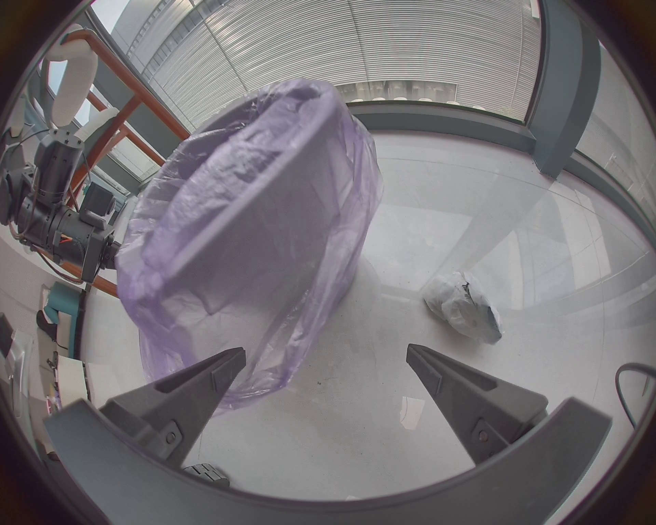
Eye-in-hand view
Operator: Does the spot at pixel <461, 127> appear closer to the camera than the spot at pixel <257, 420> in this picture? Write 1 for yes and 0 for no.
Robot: 0
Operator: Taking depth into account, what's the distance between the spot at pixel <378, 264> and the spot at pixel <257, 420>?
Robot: 33.5 centimeters
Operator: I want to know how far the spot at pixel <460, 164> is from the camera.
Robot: 30.7 centimeters
